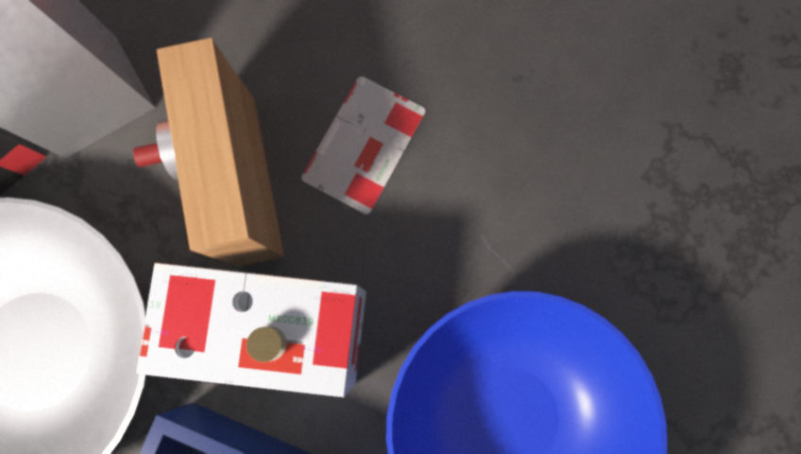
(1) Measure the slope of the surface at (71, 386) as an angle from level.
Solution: 0 deg
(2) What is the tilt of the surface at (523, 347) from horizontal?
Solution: 36 deg
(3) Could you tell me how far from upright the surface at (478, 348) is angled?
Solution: 52 deg
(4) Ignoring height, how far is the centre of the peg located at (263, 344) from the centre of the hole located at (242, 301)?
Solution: 1 inch
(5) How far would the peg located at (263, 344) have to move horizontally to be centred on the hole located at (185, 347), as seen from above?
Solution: 2 inches
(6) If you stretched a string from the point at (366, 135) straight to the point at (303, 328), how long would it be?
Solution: 6 inches
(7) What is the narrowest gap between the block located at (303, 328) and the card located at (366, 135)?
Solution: 2 inches
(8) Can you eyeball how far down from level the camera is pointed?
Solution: 81 deg
